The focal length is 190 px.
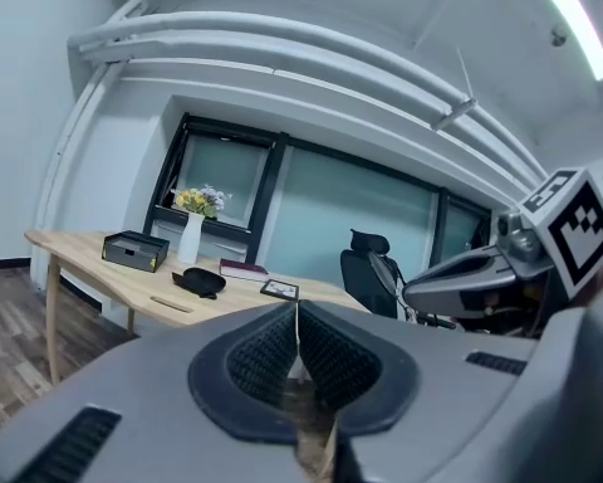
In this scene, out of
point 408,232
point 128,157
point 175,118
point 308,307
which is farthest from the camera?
point 408,232

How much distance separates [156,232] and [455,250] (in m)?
3.052

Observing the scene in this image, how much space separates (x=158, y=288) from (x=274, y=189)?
118.5 centimetres

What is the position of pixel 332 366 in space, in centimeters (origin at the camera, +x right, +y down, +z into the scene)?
(1.5, 6.2, 8.6)

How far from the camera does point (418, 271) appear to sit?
1.735 meters

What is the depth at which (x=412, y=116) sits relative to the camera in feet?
3.613

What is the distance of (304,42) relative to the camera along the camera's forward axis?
678 mm

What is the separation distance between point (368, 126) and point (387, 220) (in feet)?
2.780

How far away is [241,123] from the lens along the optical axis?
1347mm

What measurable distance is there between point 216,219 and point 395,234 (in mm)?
1613

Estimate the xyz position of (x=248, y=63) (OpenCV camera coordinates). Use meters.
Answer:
(-0.342, -1.119, 0.861)

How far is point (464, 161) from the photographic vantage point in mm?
1356

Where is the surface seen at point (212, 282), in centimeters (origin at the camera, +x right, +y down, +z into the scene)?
(-30.9, 14.9, 62.9)

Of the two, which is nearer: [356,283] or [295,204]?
[356,283]

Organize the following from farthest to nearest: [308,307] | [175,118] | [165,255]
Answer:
[175,118] > [165,255] > [308,307]

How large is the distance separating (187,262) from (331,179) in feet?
4.111

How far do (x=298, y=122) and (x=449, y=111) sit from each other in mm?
1098

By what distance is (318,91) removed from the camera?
41.96 inches

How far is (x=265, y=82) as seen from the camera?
1044mm

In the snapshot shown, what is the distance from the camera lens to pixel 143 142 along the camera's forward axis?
3.253ft

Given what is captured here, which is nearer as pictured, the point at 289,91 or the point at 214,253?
the point at 289,91

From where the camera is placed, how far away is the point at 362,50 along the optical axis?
0.677m

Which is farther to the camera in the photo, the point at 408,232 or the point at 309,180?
the point at 408,232
